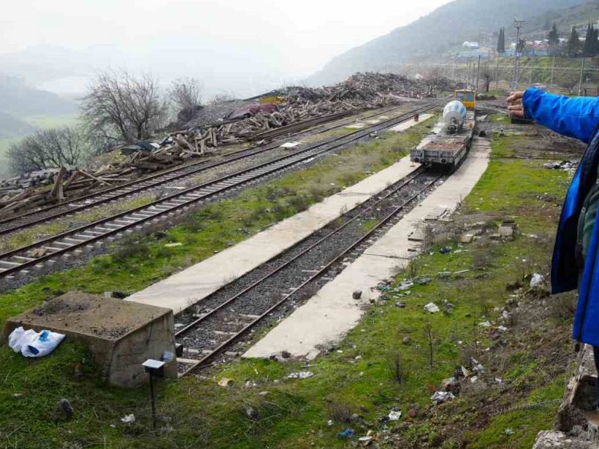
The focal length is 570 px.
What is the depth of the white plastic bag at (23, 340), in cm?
595.7
